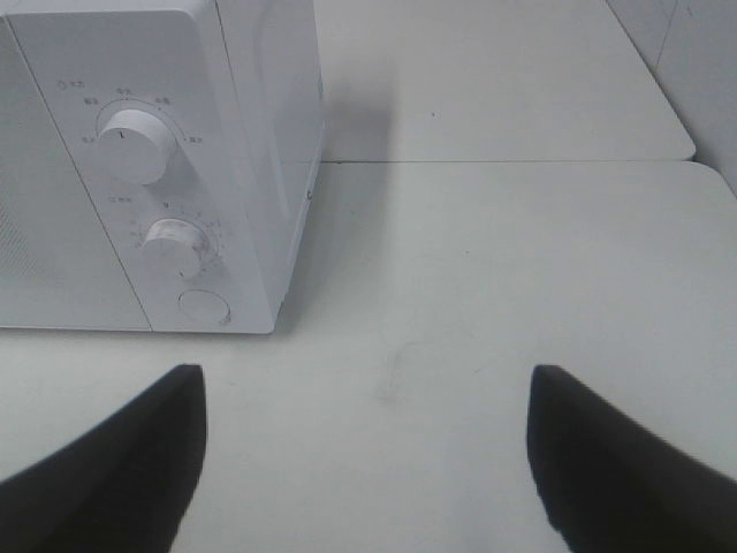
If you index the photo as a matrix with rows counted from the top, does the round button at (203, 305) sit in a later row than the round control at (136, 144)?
yes
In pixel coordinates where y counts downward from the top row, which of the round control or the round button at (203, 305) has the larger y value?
the round button
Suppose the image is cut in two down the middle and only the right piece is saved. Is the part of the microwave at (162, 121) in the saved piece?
no
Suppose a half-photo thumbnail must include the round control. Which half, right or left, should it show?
left
